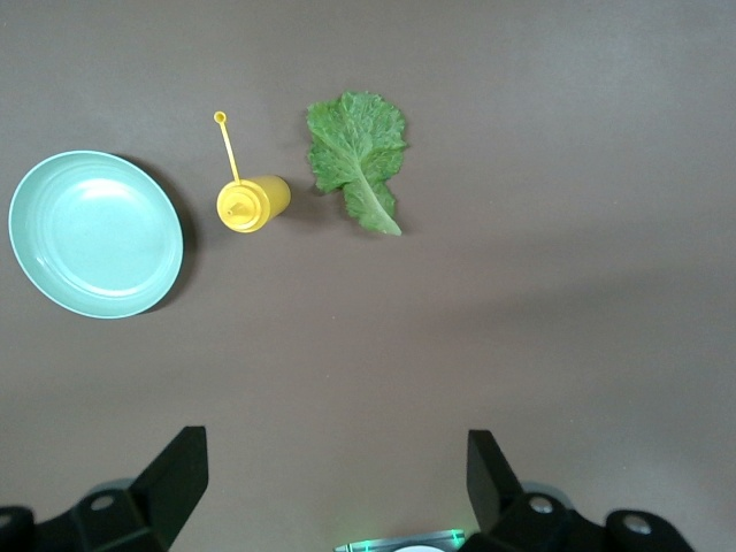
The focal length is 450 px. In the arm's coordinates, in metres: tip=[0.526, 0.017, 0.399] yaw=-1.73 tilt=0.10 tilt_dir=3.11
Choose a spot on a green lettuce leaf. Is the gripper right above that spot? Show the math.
Green lettuce leaf: at (357, 152)
Where the gripper would land: (354, 256)
Offset right in the image ≈ 0.005 m
Offset up in the image ≈ 0.124 m
Image right, in the arm's axes = (cos(yaw), sin(yaw)) = (cos(-1.73), sin(-1.73)) = (-0.159, -0.987)
Image up, in the arm's axes = (-sin(yaw), cos(yaw)) = (0.987, -0.159)
Move = offset right × image right + offset up × image up = 0.005 × (-0.159, -0.987) + 0.124 × (0.987, -0.159) = (0.122, -0.025) m
Goal = tip + move = (0.526, 0.017) + (0.122, -0.025) = (0.648, -0.008) m
Distance to move = √(0.122² + (-0.025)²) = 0.125 m
Lined up (within 0.02 m)? 0.125 ≥ 0.02, so no
